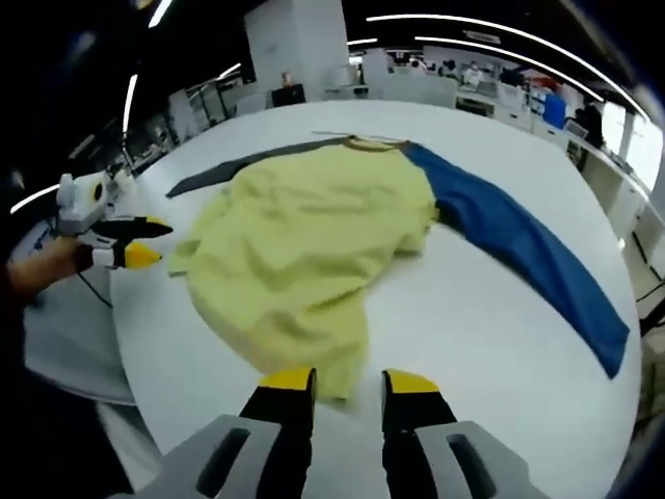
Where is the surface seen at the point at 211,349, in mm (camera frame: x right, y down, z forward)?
(-110, 70, 151)

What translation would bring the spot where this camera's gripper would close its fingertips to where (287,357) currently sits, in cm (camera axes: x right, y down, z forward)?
(-4.9, 0.7, 1.2)

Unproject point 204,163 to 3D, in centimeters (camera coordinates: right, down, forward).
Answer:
(-41.3, -30.6, 51.0)

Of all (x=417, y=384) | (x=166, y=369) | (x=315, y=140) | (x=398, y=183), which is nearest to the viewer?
(x=417, y=384)

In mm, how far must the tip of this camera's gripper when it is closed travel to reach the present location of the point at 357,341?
12

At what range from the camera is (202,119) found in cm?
368.4

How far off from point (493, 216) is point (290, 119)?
0.773 meters

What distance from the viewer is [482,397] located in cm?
10.0

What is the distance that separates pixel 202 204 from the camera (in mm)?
322

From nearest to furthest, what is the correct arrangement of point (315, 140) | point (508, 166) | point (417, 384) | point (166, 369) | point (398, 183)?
point (417, 384) < point (166, 369) < point (398, 183) < point (508, 166) < point (315, 140)

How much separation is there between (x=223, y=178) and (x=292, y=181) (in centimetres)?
21.8

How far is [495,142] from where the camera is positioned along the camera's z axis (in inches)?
14.52

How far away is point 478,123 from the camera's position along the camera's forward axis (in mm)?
497

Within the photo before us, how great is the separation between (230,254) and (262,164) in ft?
0.665

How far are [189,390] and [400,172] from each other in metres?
0.337

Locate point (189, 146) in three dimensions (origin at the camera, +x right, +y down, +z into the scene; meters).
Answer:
(-0.905, -0.711, 0.924)

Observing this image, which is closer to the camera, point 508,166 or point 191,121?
point 508,166

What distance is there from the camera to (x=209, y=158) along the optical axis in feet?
1.761

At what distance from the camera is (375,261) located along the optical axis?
0.565 ft

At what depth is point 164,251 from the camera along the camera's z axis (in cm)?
25.7

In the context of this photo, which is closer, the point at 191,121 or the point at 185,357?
the point at 185,357

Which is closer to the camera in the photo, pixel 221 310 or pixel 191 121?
pixel 221 310

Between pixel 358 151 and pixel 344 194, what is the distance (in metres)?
0.162

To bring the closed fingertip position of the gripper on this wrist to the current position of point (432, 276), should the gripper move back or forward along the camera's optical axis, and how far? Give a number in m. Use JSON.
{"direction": "forward", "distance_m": 0.032}

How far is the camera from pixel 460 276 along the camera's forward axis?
0.506 feet

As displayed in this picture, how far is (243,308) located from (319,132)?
1.534ft

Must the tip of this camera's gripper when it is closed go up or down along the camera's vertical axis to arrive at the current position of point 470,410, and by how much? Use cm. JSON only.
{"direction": "down", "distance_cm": 3.3}
